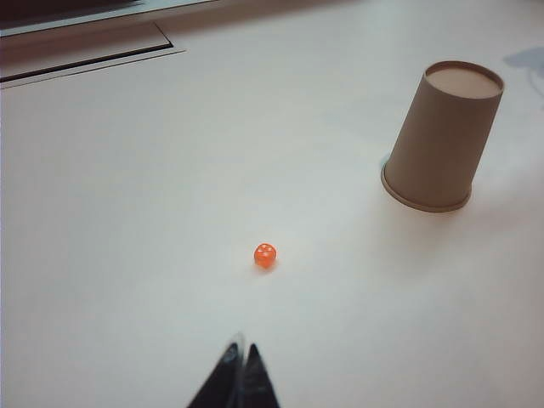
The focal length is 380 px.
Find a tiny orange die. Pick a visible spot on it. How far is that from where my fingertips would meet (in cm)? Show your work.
Where the fingertips would meet: at (241, 359), depth: about 9.5 cm
Tiny orange die: at (265, 255), depth: about 25.5 cm
Ahead = object depth - fingertip depth = 25.5 - 9.5 = 16.0 cm
Right of the fingertips: about 0.0 cm
Down from the fingertips: about -0.5 cm
Straight-line distance = sqrt(ahead^2 + right^2 + down^2) = sqrt(16.0^2 + 0.0^2 + (-0.5)^2) = 16.0 cm
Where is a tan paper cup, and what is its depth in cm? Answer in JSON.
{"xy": [441, 135], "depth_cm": 26.3}
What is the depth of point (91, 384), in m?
0.208
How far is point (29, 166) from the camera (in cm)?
33.4
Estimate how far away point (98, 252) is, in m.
0.270
